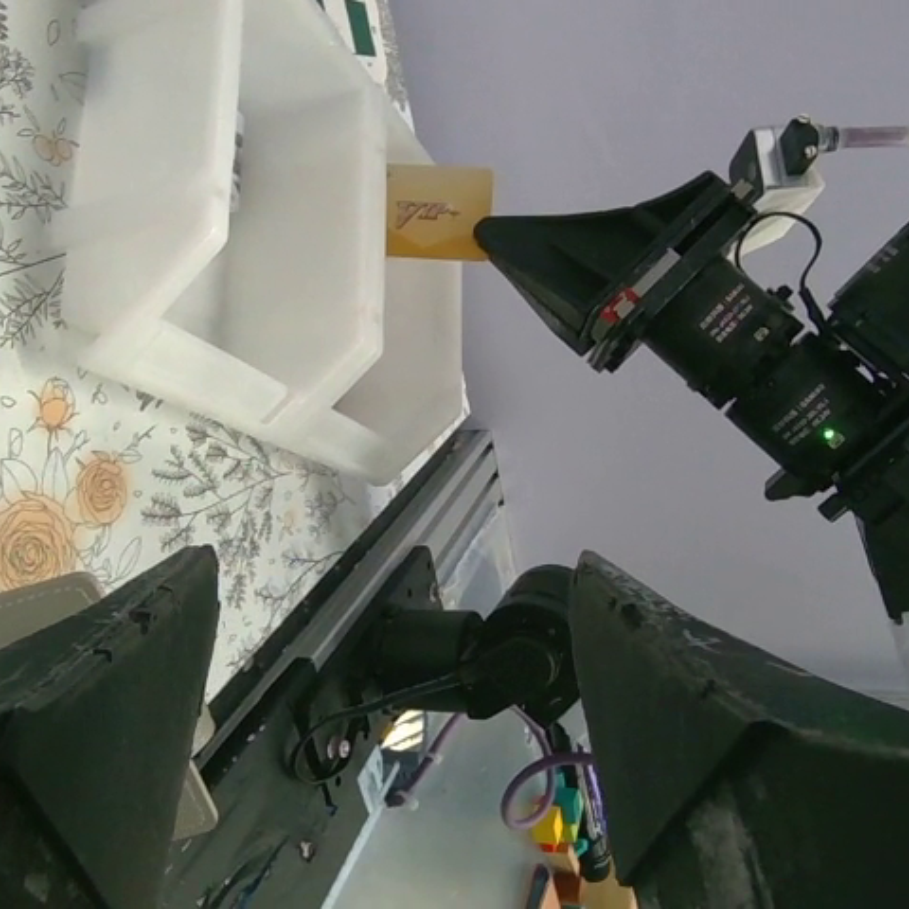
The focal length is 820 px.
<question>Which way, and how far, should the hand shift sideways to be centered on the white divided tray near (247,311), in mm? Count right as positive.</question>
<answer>-72</answer>
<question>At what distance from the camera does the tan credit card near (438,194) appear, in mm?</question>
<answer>431</answer>
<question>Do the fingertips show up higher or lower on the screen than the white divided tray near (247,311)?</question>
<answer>lower</answer>
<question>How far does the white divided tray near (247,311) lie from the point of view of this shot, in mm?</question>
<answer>396</answer>
